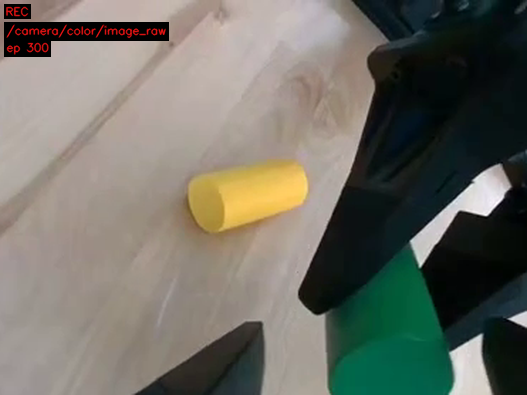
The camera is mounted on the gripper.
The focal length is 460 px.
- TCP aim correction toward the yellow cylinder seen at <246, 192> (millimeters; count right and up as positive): [-49, 5]
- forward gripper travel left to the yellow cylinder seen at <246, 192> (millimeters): 134
